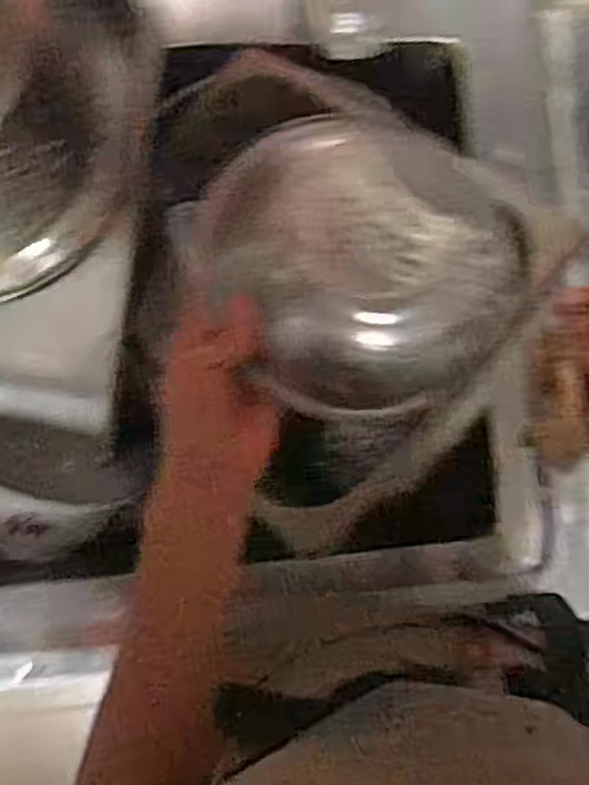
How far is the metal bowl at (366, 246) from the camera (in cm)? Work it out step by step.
Opposite edges: (203, 258), (529, 258)
Physical span: about 18.6 cm
Apparent span = 529 - 203 = 326 px
Focal length: about 800 px
Distance from the camera = focal length * physical span / apparent span = 800 * 18.6 / 326 = 45.6 cm
